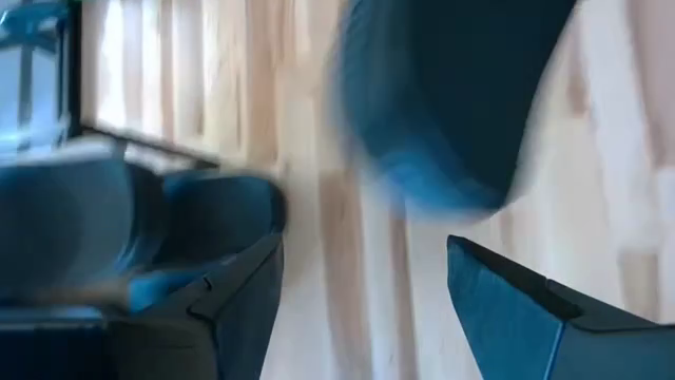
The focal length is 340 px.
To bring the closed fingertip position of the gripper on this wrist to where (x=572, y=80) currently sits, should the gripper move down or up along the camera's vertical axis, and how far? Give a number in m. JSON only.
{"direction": "up", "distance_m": 0.126}

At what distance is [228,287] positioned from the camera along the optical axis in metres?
0.070

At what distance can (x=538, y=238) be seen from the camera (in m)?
0.315

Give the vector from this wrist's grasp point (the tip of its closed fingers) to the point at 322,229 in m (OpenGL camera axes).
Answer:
(-0.029, -0.020, -0.253)

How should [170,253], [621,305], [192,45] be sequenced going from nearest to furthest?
[621,305] < [170,253] < [192,45]

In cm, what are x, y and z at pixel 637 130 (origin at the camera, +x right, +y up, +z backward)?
(27.0, 5.7, -30.6)

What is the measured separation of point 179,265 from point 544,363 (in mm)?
365

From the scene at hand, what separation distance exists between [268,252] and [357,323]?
281mm

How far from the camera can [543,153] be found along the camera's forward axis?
12.67 inches

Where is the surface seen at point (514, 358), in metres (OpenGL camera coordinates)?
(0.037, -0.035, -0.072)

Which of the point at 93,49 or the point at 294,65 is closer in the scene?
the point at 294,65

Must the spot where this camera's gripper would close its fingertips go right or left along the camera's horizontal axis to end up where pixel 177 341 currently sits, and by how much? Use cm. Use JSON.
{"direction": "left", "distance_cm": 3.2}

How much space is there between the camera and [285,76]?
39.1cm

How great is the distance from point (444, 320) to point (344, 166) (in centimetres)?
18.2

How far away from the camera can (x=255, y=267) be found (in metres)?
0.080

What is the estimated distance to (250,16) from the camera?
410 millimetres

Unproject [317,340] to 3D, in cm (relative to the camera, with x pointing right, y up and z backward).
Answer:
(-2.3, -15.2, -35.1)

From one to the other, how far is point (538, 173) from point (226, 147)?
0.331 m

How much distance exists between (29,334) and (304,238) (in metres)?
0.334

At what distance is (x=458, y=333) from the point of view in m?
0.322

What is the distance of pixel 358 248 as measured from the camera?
352mm

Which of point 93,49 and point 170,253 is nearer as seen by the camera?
point 170,253

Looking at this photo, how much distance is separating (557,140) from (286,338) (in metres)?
0.333

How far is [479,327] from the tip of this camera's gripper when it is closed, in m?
0.038

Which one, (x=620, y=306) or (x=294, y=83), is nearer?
(x=620, y=306)

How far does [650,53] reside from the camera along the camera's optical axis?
0.310m

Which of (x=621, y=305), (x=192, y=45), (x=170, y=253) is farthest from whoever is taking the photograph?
(x=192, y=45)
